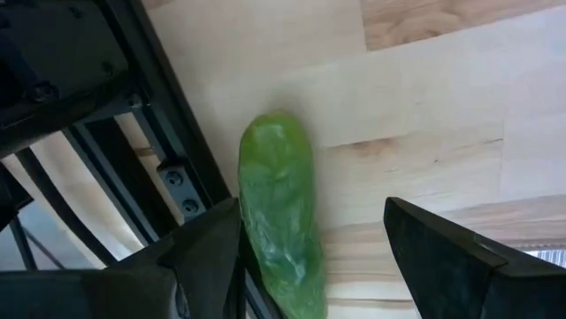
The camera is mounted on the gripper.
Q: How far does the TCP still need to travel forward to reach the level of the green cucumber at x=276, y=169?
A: ~0.03 m
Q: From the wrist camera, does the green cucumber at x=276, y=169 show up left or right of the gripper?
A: Left
